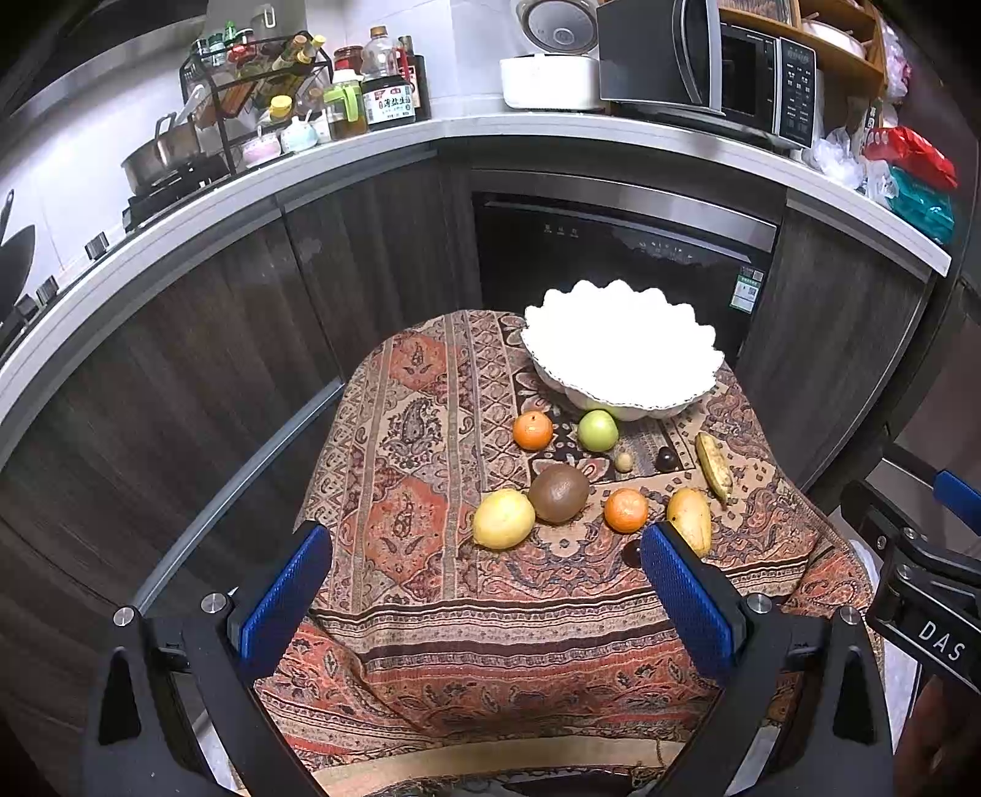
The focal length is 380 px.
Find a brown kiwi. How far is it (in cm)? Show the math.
Location: (560, 491)
Edges: (537, 514), (580, 471)
Size in pixels = √((580 − 537)² + (514 − 471)²) = 61 px
Actual size ≈ 6.1 cm
Depth = focal length × actual size / size in pixels = 380 × 6.1 / 61 = 38.0 cm
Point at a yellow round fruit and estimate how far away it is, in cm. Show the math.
Location: (506, 515)
Edges: (489, 548), (518, 491)
Size in pixels = √((518 − 489)² + (548 − 491)²) = 64 px
Actual size ≈ 6.0 cm
Depth = focal length × actual size / size in pixels = 380 × 6.0 / 64 = 35.6 cm
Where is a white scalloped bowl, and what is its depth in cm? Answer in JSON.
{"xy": [587, 338], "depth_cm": 56.6}
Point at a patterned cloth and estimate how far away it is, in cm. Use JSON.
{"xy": [430, 640], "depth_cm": 29.9}
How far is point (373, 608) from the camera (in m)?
0.316
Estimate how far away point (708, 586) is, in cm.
7.3
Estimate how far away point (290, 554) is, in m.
0.086
